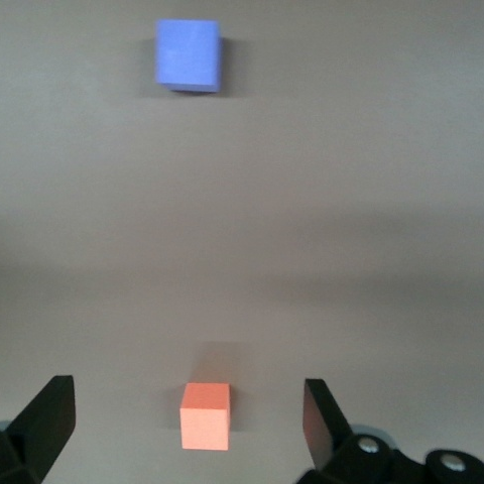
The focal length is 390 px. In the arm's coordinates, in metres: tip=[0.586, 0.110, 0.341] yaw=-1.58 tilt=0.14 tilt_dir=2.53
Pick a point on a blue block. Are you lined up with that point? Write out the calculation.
Blue block: pixel (188, 44)
Going straight down, the gripper lands at: (228, 228)
Gap right in the picture ≈ -0.036 m
Gap up in the picture ≈ 0.199 m
Picture right, in the arm's axes = (cos(yaw), sin(yaw)) = (cos(-1.58), sin(-1.58)) = (-0.009, -1.000)
Picture up, in the arm's axes = (-sin(yaw), cos(yaw)) = (1.000, -0.009)
Move = gap right × picture right + gap up × picture up = -0.036 × (-0.009, -1.000) + 0.199 × (1.000, -0.009) = (0.199, 0.034) m
New position = tip + move = (0.586, 0.110) + (0.199, 0.034) = (0.785, 0.144) m
Distance to move = √(0.199² + 0.034²) = 0.202 m
Lined up (within 0.02 m)? 0.202 ≥ 0.02, so no
